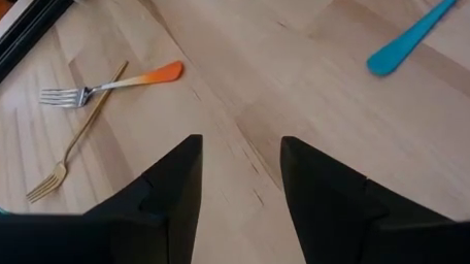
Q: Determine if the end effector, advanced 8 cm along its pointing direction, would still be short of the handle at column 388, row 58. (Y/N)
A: Y
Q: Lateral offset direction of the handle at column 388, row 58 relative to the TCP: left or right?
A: right
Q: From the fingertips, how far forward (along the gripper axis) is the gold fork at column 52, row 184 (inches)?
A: 8.7 in
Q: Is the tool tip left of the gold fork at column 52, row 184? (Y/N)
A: N
